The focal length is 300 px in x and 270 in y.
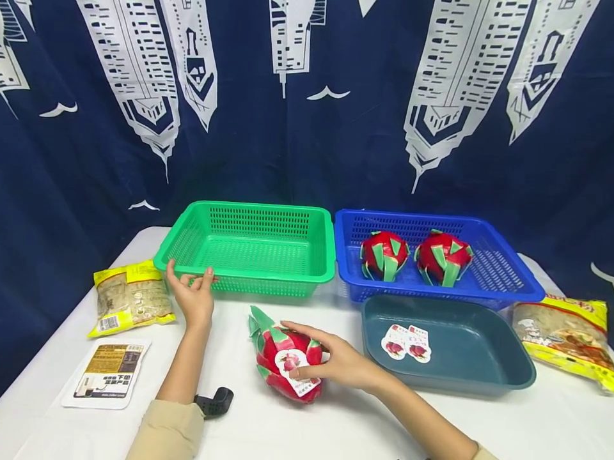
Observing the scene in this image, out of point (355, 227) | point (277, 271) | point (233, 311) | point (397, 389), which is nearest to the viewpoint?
point (397, 389)

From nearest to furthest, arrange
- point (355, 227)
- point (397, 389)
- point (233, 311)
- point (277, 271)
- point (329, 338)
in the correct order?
point (397, 389) → point (329, 338) → point (233, 311) → point (277, 271) → point (355, 227)

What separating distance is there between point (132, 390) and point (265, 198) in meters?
0.501

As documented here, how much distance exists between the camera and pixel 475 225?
75.0cm

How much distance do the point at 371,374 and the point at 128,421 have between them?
349 mm

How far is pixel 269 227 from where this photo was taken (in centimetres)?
76.6

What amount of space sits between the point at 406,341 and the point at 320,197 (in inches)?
15.07

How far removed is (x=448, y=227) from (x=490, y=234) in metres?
0.084

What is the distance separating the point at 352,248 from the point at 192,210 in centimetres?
40.5

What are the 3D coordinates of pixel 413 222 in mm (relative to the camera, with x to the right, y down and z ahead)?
(257, -19, 779)

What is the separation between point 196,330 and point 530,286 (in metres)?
0.576

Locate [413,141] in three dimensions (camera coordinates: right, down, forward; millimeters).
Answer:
(208, -193, 632)

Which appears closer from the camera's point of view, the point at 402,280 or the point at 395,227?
the point at 402,280

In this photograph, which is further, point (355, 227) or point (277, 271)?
point (355, 227)

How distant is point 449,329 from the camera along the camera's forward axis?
23.55 inches

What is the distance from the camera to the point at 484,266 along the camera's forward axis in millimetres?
701

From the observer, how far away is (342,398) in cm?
48.1

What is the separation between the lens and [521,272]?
23.85 inches

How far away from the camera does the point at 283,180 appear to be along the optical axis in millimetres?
705

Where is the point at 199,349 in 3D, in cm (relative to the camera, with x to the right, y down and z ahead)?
(-16.5, 20.4, 45.0)

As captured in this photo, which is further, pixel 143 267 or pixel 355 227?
pixel 355 227

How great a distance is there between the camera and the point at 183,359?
430mm

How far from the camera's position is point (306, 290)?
0.619 m
